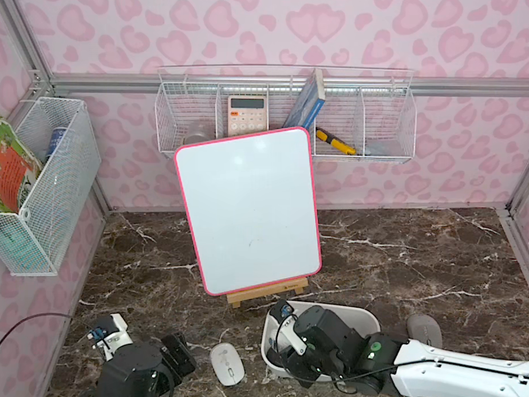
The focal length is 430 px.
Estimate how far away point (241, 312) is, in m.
1.019
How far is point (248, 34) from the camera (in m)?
0.910
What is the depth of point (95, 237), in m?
1.231
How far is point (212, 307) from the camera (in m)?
1.031
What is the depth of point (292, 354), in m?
0.721
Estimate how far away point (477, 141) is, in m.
1.113
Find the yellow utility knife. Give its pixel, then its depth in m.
(338, 144), 0.995 m
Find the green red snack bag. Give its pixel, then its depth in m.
(3, 166), 0.756 m
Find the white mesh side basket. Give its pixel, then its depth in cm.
(36, 240), 74.7 cm
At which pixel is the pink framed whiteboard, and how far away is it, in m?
(245, 232), 0.956 m
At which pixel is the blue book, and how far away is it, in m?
(308, 105), 0.892 m
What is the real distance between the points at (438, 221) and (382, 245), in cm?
18.7
